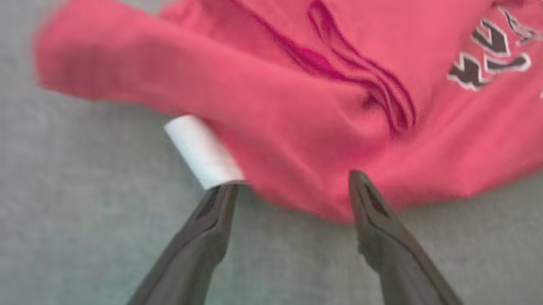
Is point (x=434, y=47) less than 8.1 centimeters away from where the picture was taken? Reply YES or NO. NO
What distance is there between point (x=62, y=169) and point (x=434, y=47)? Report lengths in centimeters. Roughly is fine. about 17 centimeters
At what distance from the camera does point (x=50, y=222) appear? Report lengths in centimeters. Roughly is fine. about 9 centimeters
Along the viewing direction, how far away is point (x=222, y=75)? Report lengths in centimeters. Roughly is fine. about 10 centimeters
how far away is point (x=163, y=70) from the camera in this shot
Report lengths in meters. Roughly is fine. about 0.10 meters
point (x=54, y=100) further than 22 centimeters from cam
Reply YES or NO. NO
